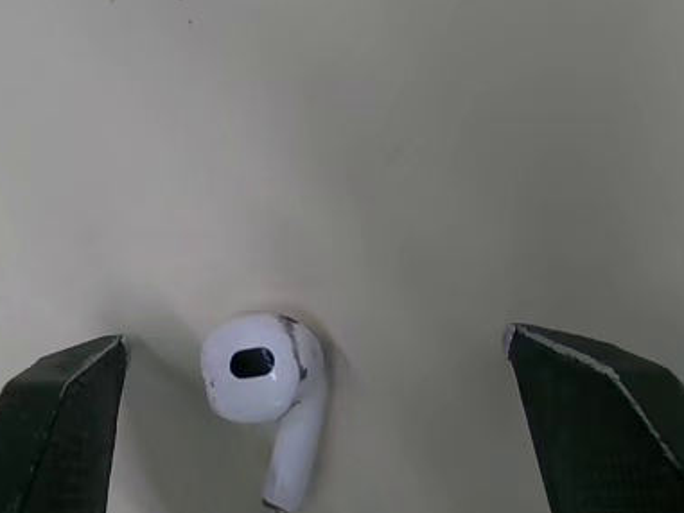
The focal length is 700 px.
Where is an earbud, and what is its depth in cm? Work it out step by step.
Pixel: (263, 361)
Edges: (252, 315), (296, 511)
Apparent span = √((296 - 252)² + (511 - 315)²) = 201 px
True span ≈ 3.1 cm
Depth = focal length · true span / apparent span = 700 · 3.1 / 201 = 10.8 cm
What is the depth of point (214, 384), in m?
0.101
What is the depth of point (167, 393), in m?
0.111
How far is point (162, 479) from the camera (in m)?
0.113
